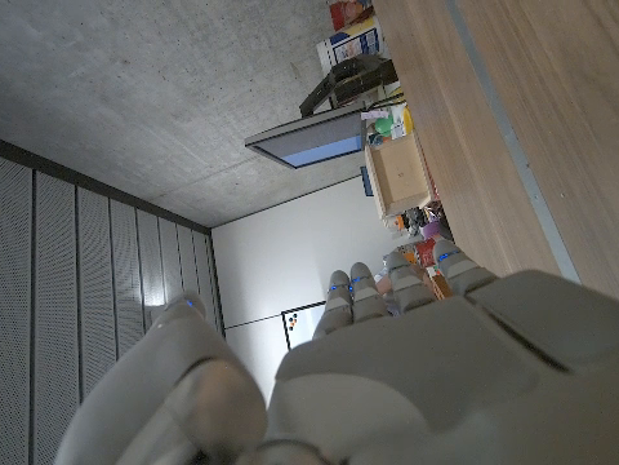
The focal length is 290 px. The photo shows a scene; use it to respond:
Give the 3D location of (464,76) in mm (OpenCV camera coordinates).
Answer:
(163, -150, 322)

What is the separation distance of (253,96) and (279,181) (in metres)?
0.83

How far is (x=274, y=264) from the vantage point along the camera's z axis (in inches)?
94.29

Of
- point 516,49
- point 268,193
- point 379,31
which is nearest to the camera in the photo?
point 516,49

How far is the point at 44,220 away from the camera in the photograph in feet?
4.18

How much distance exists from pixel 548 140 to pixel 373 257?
2060mm

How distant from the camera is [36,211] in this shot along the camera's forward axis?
1253 mm

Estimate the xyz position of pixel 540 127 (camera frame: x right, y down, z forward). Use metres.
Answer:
(0.169, -0.070, 0.225)

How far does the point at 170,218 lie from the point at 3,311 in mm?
1164

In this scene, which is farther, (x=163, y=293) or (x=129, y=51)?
(x=163, y=293)

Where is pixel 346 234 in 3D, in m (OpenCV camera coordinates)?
(0.286, 0.020, 2.329)

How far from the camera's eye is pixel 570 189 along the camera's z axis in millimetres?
212

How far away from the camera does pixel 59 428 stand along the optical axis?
109.6 cm

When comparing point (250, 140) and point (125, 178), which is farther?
point (125, 178)

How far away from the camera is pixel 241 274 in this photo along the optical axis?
2.44 m

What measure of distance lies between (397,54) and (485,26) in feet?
1.06

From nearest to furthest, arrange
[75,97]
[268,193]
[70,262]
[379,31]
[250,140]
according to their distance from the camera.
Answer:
[250,140]
[379,31]
[75,97]
[70,262]
[268,193]

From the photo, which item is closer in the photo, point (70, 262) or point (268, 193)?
point (70, 262)

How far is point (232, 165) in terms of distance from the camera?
5.991ft

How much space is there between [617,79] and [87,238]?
1.86 m

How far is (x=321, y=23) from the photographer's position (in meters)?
1.13

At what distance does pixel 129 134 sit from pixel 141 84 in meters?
0.32

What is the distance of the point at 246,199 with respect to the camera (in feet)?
7.55
